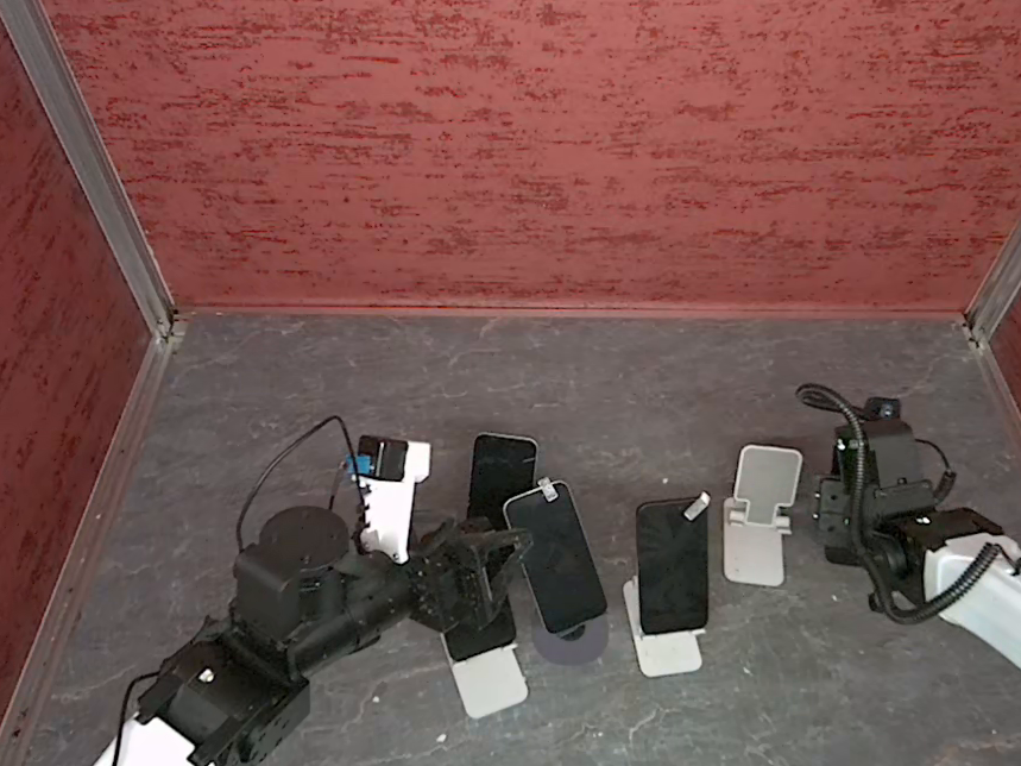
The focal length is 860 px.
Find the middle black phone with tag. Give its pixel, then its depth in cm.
(670, 539), 88.7 cm
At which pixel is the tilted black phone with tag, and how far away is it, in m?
(552, 535), 0.852 m
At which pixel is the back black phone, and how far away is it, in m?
(499, 465), 0.945 m
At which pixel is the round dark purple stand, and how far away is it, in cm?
(579, 645), 92.6 cm
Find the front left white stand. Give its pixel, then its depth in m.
(489, 680), 0.891 m
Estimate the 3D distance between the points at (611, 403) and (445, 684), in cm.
42.6
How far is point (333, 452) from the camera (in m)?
1.088
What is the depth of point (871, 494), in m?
0.706
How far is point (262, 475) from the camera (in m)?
1.062
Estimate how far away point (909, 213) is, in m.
1.130
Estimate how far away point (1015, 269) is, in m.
1.181
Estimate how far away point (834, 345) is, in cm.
120.4
